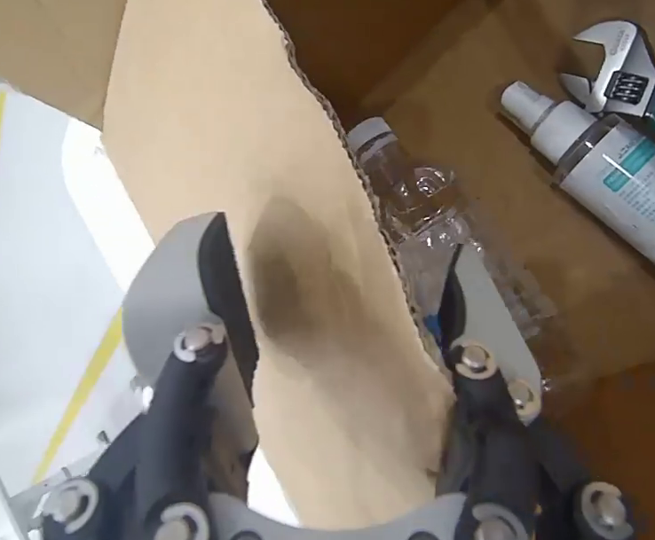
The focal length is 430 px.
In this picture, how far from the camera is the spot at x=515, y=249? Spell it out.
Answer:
Twenty-five centimetres
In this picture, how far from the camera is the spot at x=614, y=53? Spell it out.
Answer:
Nineteen centimetres
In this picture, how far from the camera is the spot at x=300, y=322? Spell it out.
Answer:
Thirteen centimetres
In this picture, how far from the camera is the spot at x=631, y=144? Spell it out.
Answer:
Nineteen centimetres
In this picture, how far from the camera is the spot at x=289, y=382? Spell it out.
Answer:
Fifteen centimetres
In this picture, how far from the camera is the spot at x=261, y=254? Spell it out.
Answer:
Fourteen centimetres
